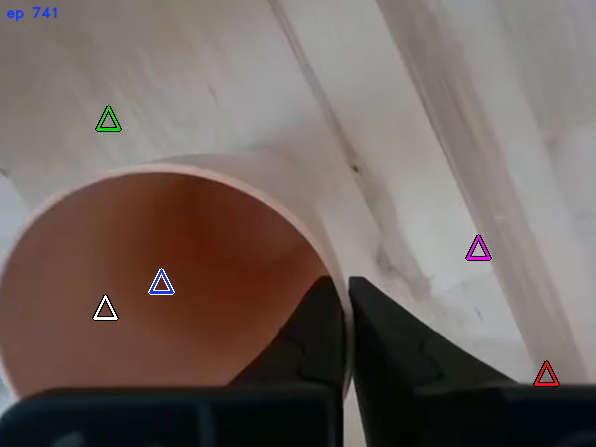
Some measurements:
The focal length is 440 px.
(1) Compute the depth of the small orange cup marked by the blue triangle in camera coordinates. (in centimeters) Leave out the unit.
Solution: 16.3
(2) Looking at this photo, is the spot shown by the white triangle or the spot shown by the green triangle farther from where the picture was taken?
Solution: spot shown by the green triangle
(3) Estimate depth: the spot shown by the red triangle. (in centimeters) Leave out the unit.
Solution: 24.7
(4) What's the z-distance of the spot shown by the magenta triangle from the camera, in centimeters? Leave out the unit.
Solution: 23.3
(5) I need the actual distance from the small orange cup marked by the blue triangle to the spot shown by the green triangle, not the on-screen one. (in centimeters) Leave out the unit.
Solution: 12.7
